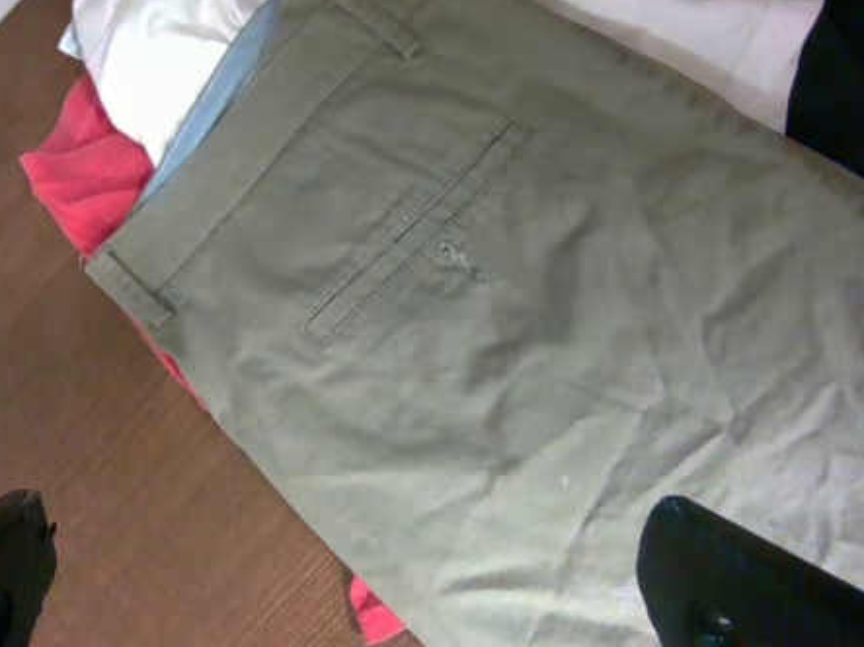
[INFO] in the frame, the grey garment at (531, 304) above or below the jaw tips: Above.
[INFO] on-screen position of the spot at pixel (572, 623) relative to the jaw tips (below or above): Below.
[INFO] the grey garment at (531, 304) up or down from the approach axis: Down.
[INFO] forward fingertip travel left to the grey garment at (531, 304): 16.9 cm.
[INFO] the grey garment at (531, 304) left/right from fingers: 7.7 cm to the right.
